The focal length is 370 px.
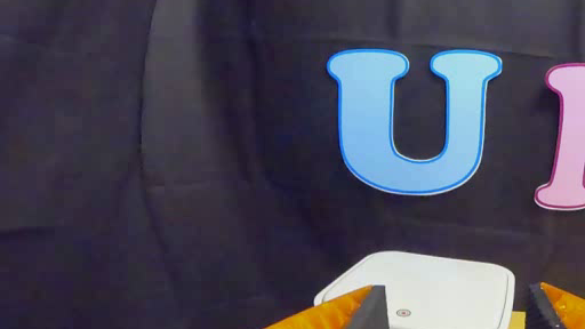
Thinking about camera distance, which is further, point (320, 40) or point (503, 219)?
point (320, 40)

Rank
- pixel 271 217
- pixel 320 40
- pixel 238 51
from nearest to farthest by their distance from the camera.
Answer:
pixel 320 40 → pixel 238 51 → pixel 271 217

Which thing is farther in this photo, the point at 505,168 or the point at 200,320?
the point at 200,320

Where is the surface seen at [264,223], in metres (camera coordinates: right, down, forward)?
(-0.079, 0.166, 0.933)

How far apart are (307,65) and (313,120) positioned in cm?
13.2

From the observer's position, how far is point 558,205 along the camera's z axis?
1.807ft

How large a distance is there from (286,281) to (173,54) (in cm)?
69.1

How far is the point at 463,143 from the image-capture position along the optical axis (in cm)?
62.7

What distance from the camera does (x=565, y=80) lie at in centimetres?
49.5

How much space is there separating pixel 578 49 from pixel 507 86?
16.0 centimetres

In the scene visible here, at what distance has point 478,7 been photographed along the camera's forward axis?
551 mm

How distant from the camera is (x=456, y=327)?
307 millimetres

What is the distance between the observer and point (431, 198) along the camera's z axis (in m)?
0.701

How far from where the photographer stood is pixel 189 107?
0.811 meters

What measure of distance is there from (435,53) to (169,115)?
0.584m

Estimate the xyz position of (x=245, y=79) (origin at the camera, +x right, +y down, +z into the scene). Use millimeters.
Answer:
(-120, -214, 834)

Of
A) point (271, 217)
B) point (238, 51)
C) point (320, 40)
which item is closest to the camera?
point (320, 40)

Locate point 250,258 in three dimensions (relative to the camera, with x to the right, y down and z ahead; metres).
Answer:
(-0.129, 0.280, 0.966)

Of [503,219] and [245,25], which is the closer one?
[503,219]

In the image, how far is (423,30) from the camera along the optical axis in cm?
61.4

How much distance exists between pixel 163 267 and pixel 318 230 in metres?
0.405

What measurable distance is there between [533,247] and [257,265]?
697 millimetres

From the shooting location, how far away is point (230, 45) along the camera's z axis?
0.817 metres
